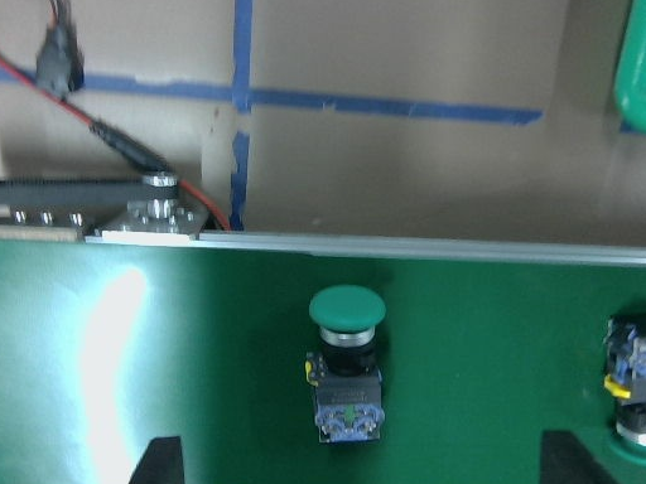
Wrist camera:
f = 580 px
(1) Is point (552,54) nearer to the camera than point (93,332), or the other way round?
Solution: Point (93,332)
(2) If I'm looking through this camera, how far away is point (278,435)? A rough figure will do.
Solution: 0.33 meters
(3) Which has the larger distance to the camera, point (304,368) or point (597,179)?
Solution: Point (597,179)
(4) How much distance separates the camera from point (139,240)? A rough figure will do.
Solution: 0.30 meters
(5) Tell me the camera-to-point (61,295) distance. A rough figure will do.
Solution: 0.30 meters
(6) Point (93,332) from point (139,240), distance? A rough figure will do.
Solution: 0.06 meters
